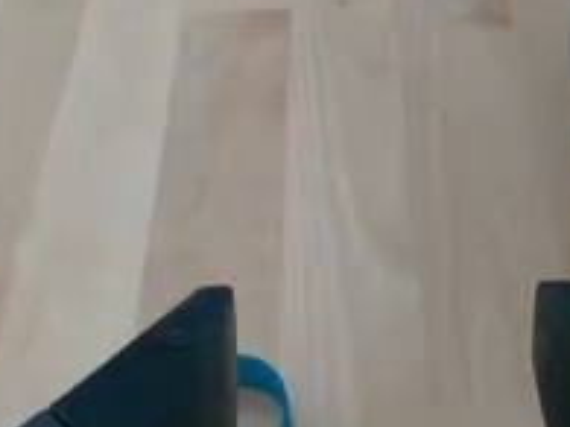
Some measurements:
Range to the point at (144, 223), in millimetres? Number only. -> 334
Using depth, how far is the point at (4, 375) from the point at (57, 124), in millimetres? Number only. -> 113
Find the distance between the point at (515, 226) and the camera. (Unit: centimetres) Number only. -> 31.6
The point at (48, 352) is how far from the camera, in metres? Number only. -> 0.304
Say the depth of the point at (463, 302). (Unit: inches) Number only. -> 11.8
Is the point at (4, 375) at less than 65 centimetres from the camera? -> yes
